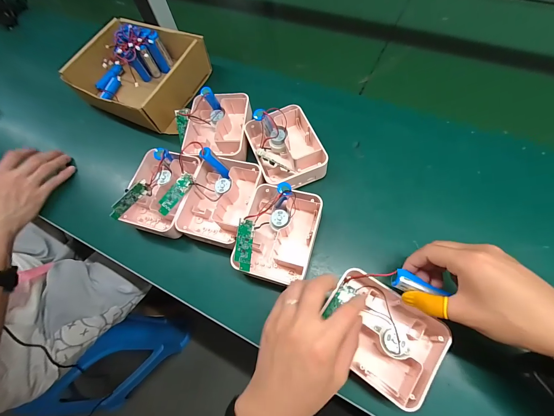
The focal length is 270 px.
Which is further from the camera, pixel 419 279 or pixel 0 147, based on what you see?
pixel 0 147

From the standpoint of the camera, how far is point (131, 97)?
0.552 meters

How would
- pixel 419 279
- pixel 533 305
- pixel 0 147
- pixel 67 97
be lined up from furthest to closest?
pixel 67 97
pixel 0 147
pixel 419 279
pixel 533 305

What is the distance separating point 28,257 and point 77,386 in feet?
1.655

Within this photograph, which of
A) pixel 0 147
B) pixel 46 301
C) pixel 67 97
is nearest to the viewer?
pixel 46 301

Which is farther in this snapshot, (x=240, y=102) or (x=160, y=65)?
(x=160, y=65)

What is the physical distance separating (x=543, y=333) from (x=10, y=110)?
1013 mm

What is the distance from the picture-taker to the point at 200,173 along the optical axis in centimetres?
41.8

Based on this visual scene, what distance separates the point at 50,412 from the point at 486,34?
1.365 m

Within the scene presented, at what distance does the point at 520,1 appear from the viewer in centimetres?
53.4

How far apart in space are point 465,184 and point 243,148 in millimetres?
339

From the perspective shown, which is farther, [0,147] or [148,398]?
[148,398]

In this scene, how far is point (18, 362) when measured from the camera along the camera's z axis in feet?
1.531

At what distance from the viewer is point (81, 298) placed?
0.534 m

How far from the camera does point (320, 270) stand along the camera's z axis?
37.9 cm

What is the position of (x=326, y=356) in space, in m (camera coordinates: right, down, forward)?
(0.045, 0.132, 0.243)

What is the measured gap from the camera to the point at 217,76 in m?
0.539

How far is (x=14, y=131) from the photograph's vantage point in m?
0.652

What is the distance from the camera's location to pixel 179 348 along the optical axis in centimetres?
97.1

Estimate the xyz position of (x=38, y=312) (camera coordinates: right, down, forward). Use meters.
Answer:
(-0.449, 0.197, 0.511)

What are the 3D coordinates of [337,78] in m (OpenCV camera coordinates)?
(0.117, -0.249, 0.521)

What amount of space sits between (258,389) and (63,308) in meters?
0.480

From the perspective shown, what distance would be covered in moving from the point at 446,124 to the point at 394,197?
163 millimetres
